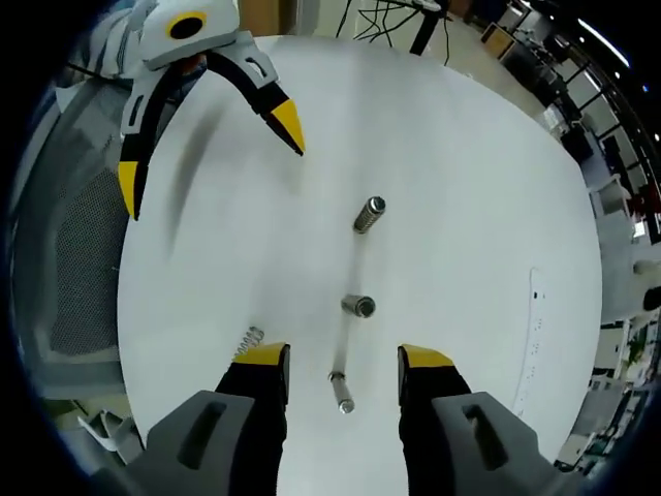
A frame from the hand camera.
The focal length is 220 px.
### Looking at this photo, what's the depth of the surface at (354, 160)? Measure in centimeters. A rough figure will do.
Estimated at 23 centimeters.

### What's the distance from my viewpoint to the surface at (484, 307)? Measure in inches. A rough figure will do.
Maybe 9 inches.

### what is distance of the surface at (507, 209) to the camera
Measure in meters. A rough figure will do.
Approximately 0.25 meters.

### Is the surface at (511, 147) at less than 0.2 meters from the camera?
No

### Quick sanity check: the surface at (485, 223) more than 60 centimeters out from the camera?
No

